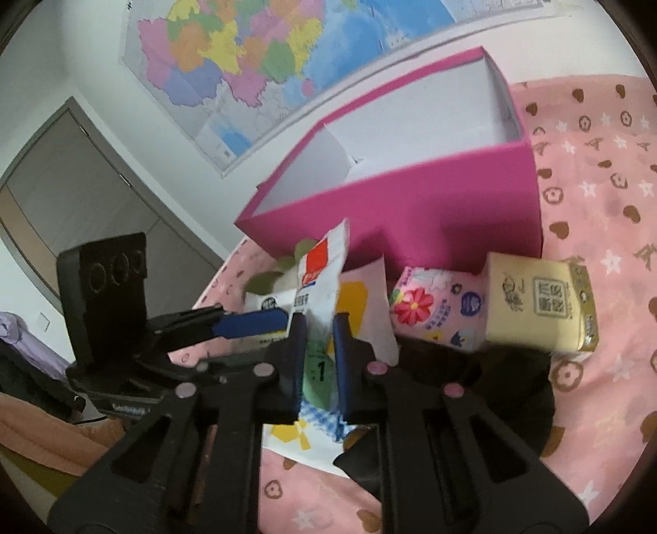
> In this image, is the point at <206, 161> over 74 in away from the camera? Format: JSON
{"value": false}
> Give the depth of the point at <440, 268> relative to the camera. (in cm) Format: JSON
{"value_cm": 16.8}
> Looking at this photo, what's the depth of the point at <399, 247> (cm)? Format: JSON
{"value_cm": 17.3}
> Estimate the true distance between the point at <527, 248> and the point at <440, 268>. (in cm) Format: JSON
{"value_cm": 6.9}
